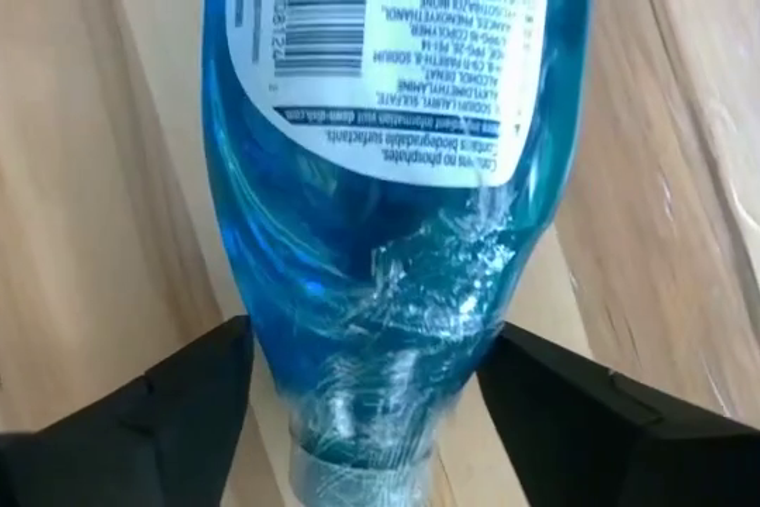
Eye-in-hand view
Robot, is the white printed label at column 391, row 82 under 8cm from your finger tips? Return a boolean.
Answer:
true
